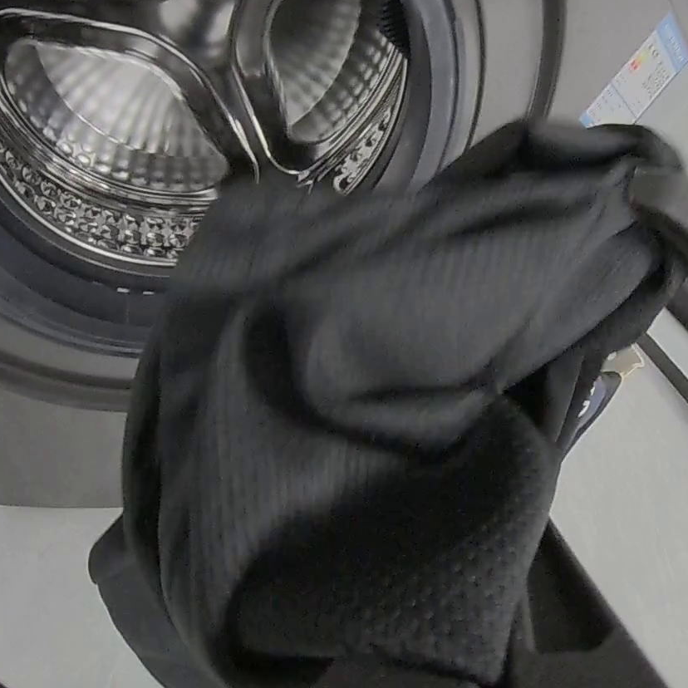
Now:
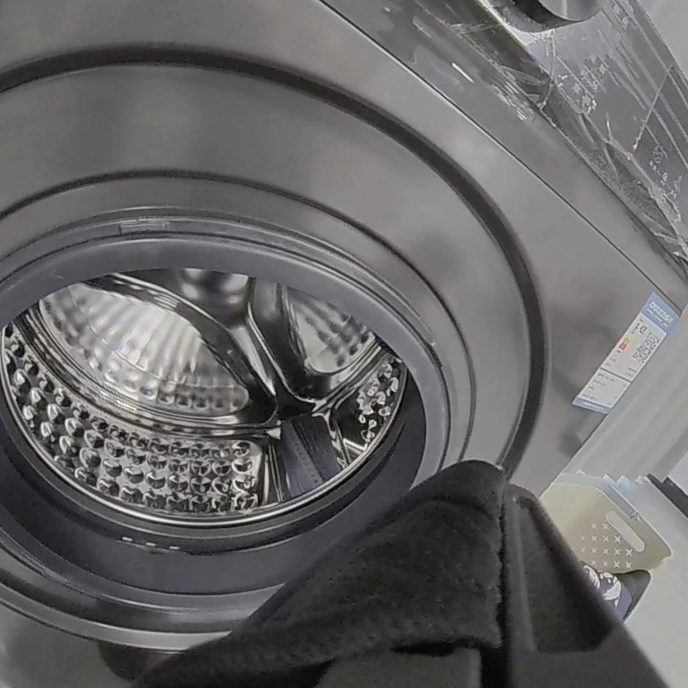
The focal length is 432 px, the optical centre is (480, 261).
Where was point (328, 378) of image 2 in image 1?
[312, 148]
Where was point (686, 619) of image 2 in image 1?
[644, 443]
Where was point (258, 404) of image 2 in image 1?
[236, 174]
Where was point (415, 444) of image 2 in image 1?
[416, 138]
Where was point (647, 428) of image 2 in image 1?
hidden
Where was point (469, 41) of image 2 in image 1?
out of view
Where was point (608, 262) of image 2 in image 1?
out of view
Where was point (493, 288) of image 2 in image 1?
out of view
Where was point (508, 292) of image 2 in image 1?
out of view
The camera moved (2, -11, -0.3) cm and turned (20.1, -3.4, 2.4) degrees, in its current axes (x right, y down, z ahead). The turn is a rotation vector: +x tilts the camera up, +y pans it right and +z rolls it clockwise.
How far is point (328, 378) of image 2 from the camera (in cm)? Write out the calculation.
In image 1: (312, 148)
Lens distortion: too large to triangulate
Estimated depth ≈ 58.6 cm
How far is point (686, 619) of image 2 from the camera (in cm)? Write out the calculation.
In image 1: (644, 443)
Lens distortion: too large to triangulate
Estimated depth ≈ 109.1 cm
